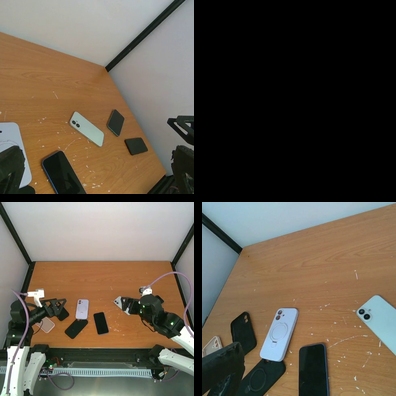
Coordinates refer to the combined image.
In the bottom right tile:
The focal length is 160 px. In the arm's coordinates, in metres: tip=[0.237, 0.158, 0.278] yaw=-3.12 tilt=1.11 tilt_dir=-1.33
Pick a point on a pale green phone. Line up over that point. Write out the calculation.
Pale green phone: at (392, 325)
Where the gripper would land: (381, 384)
Offset right in the image ≈ 0.044 m
Offset up in the image ≈ 0.108 m
Image right, in the arm's axes = (cos(yaw), sin(yaw)) = (cos(-3.12), sin(-3.12)) = (-1.000, -0.022)
Image up, in the arm's axes = (-sin(yaw), cos(yaw)) = (0.022, -1.000)
Move = offset right × image right + offset up × image up = 0.044 × (-1.000, -0.022) + 0.108 × (0.022, -1.000) = (-0.042, -0.109) m
Target = tip + move = (0.237, 0.158) + (-0.042, -0.109) = (0.195, 0.049) m
Distance to move = √((-0.042)² + (-0.109)²) = 0.117 m
Lined up before moving (within 0.02 m)? 0.117 ≥ 0.02, so no
